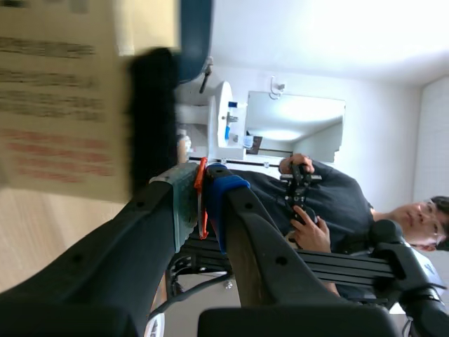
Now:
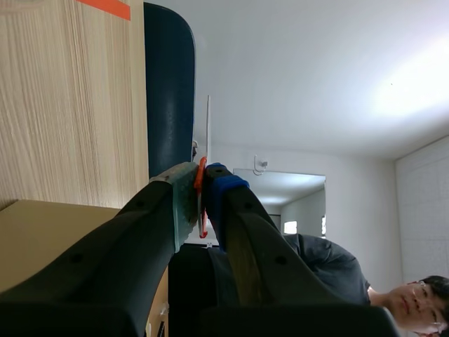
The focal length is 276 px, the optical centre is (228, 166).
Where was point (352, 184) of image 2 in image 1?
[372, 111]
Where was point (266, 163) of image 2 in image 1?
[283, 85]
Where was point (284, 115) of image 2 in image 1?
[308, 27]
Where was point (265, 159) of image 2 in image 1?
[282, 82]
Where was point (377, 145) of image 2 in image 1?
[406, 68]
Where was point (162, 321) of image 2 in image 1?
hidden
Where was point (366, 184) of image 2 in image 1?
[387, 113]
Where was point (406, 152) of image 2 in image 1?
[437, 77]
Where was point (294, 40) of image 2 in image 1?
out of view
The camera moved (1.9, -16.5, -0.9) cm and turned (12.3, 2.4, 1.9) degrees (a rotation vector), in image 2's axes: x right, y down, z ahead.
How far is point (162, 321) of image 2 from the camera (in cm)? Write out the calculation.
Same point in image 1: hidden, so can't triangulate
Depth by eye ≈ 79.8 cm
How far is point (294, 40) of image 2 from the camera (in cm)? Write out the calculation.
Same point in image 1: out of view, so can't triangulate
Depth by eye ≈ 131.4 cm
